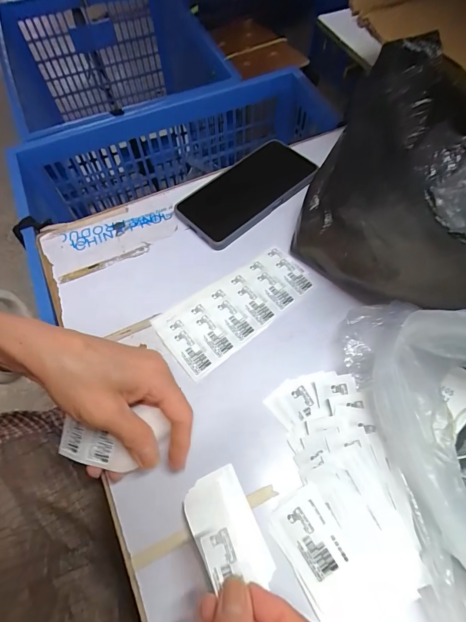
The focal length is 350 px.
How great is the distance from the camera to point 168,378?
0.794ft

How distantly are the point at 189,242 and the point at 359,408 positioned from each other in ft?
0.804

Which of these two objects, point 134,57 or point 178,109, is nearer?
point 178,109

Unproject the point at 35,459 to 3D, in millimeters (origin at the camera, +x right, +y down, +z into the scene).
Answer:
(-183, 139, 322)

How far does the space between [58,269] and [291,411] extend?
0.895 ft

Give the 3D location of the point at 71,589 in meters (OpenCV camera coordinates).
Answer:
(-0.131, 0.225, 0.279)

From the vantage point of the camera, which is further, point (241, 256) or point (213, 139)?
point (213, 139)

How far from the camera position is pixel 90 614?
278 mm

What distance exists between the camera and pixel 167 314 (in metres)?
0.337

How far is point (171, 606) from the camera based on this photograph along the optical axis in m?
0.236

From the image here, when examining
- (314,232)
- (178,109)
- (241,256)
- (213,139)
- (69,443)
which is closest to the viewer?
(69,443)

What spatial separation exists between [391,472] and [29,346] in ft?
0.845

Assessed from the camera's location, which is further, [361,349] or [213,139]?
[213,139]

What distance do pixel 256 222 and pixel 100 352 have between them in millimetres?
231

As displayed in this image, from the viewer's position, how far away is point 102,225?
0.386 metres

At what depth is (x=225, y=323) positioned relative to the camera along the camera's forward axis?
330 mm

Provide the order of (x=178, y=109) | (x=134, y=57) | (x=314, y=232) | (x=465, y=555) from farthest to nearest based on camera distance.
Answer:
(x=134, y=57)
(x=178, y=109)
(x=314, y=232)
(x=465, y=555)

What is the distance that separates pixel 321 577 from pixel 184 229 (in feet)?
1.091

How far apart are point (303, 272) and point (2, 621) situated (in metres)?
0.355

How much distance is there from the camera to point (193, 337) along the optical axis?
322mm

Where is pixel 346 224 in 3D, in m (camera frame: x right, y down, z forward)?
(0.098, -0.075, 0.300)

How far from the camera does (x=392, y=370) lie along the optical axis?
228mm

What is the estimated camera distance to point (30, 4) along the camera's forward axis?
1365 mm
